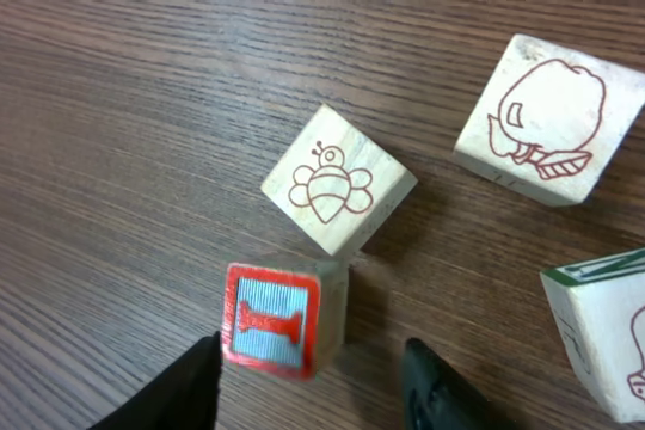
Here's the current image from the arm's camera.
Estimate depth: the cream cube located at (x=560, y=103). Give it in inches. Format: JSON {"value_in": 3.3}
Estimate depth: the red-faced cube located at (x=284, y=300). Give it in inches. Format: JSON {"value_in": 4.2}
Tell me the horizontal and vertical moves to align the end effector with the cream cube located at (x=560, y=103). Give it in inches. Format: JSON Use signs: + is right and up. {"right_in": 2.2, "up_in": 2.3}
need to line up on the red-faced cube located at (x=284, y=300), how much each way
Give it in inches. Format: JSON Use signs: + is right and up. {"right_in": -0.3, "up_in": 0.2}
